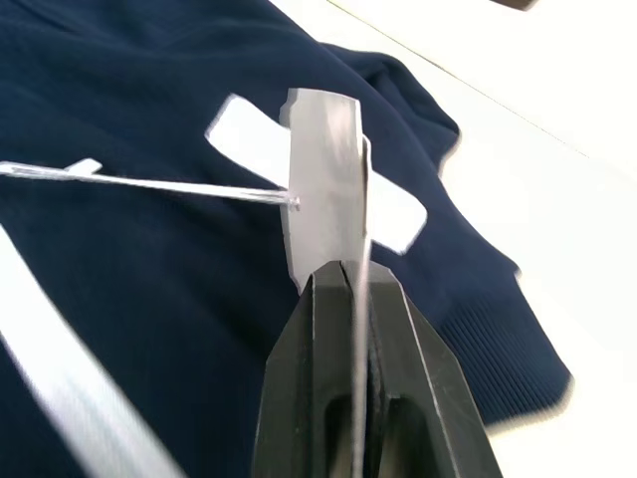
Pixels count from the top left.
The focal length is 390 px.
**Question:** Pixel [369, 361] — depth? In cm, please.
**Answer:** 6 centimetres

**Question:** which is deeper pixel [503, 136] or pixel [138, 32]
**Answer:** Pixel [503, 136]

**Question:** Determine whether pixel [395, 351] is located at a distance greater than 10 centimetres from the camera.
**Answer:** No

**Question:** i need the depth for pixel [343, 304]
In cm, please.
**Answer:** 7 centimetres

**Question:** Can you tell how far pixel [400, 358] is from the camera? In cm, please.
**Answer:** 6 centimetres

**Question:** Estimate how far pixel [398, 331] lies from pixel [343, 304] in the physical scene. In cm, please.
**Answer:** 1 centimetre

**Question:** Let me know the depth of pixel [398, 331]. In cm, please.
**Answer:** 7 centimetres

